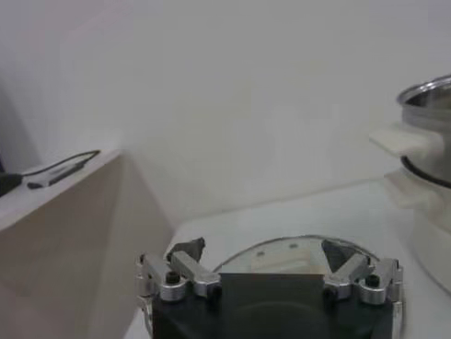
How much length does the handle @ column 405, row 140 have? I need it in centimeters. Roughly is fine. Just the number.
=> 8
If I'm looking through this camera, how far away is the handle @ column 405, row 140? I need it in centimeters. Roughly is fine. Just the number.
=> 30
